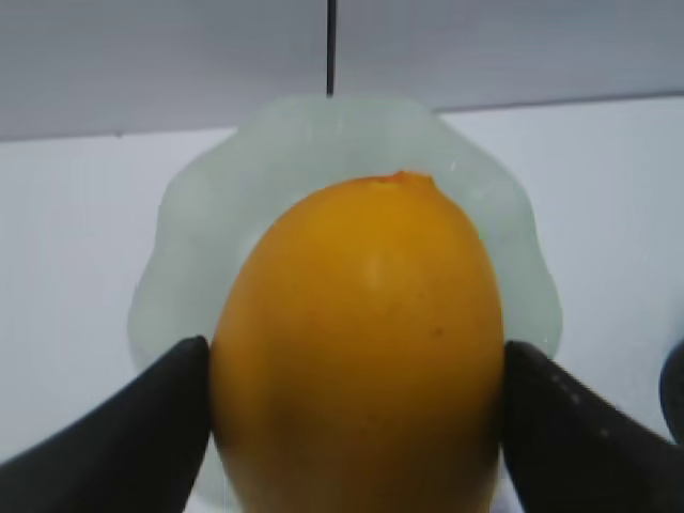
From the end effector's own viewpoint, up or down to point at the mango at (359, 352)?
For the jaws to point directly at the mango at (359, 352), the camera frame direction is up.
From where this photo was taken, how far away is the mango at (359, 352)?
From the lens, the mango at (359, 352) is about 3.5 inches away.
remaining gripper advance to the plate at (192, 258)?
The gripper's remaining advance to be level with the plate at (192, 258) is 6.1 inches.
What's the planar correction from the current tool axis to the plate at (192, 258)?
Aligning the claw with the plate at (192, 258) in gripper coordinates takes 3.2 inches to the left and 1.3 inches down.
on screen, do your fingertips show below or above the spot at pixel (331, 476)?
In the 2D image, the fingertips are above the spot at pixel (331, 476).
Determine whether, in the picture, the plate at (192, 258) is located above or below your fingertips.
In the picture, the plate at (192, 258) is above the fingertips.
